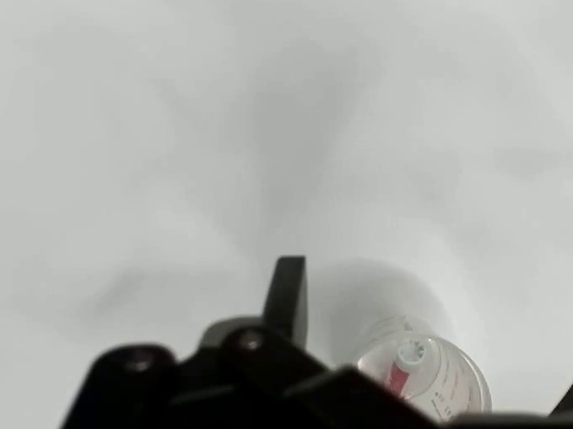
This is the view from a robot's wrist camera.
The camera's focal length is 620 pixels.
1. Order the cup at <456, 384> and pixel <230, 298> by distance to the camera: which is closest?
cup at <456, 384>
2. Measure the straight-line distance from the cup at <456, 384> to pixel <566, 292>. Give it in cm. Number only.
13.3
3. Tell me if pixel <163, 104> is farther away than pixel <404, 374>. True or false?
True
4. how far away is pixel <196, 286> from the camera in this shot
Give it in cm. Number only.
47.8
